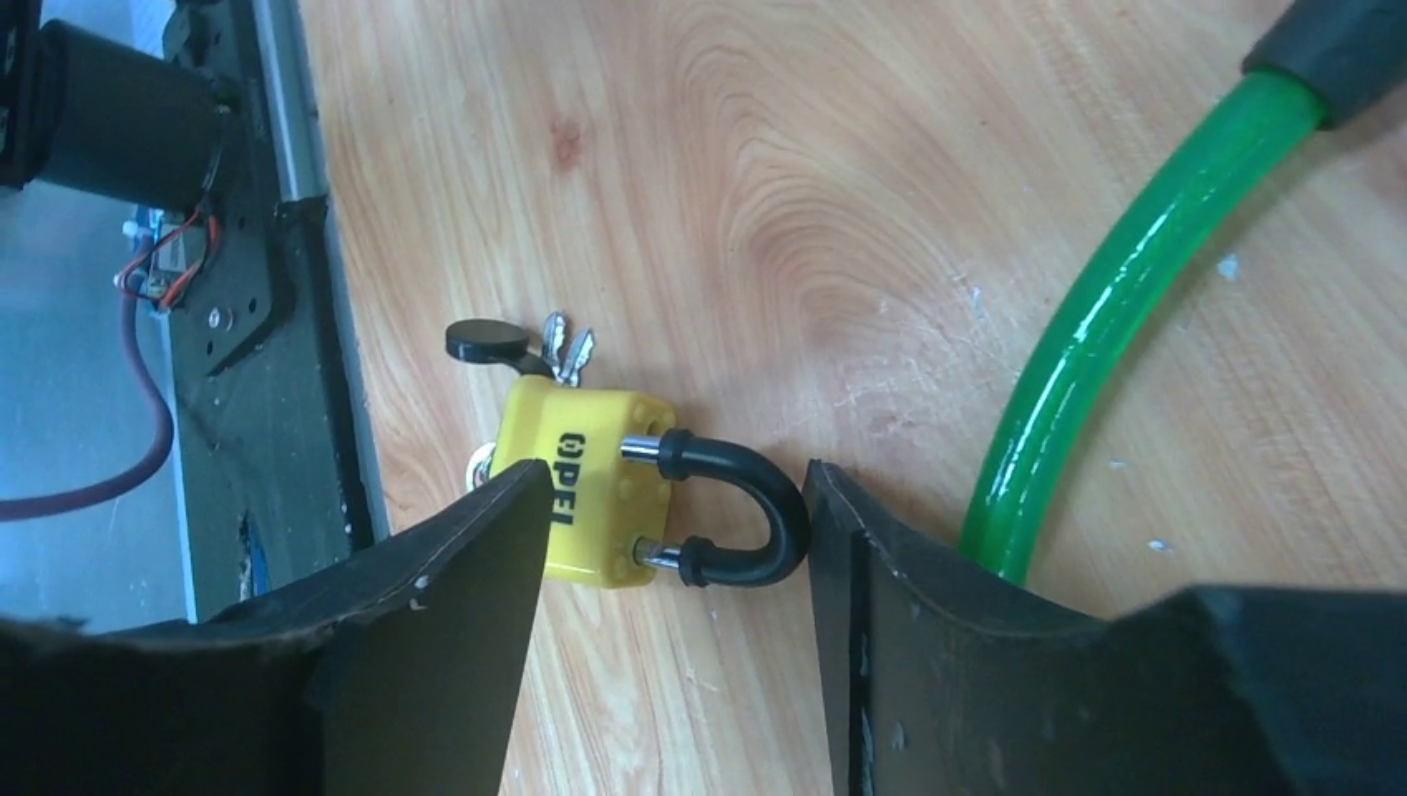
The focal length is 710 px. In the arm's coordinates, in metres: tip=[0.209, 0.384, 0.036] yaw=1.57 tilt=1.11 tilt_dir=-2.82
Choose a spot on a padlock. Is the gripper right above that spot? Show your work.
Padlock: pixel (603, 431)
Where the gripper would land: (667, 479)
Gap right in the image ≈ -0.016 m
Gap up in the image ≈ 0.011 m
Image right, in the arm's axes = (cos(yaw), sin(yaw)) = (cos(1.57), sin(1.57)) = (0.001, 1.000)
Image up, in the arm's axes = (-sin(yaw), cos(yaw)) = (-1.000, 0.001)
Move = gap right × image right + gap up × image up = -0.016 × (0.001, 1.000) + 0.011 × (-1.000, 0.001) = (-0.011, -0.016) m
Goal = tip + move = (0.209, 0.384) + (-0.011, -0.016) = (0.198, 0.368) m
Length of the move = √((-0.011)² + (-0.016)²) = 0.019 m
Lined up (within 0.02 m)? 0.019 < 0.02, so yes
